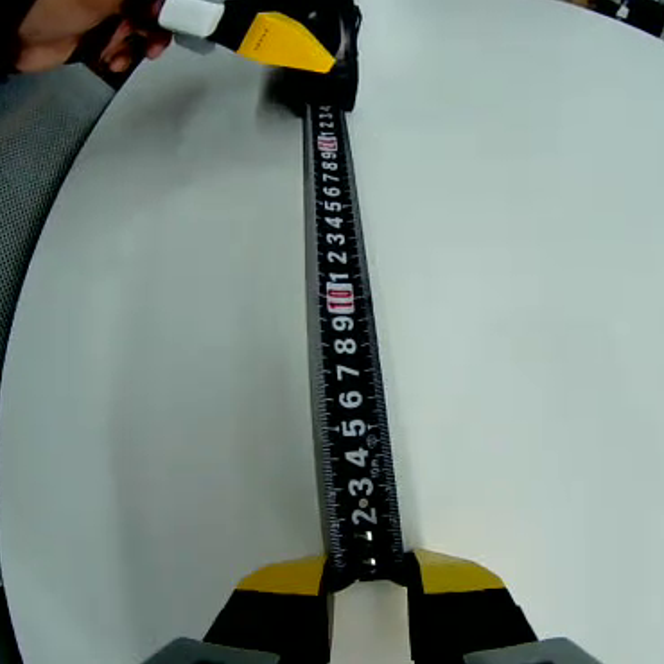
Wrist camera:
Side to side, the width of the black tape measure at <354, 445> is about 23 millimetres.
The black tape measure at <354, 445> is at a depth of 124 millimetres.
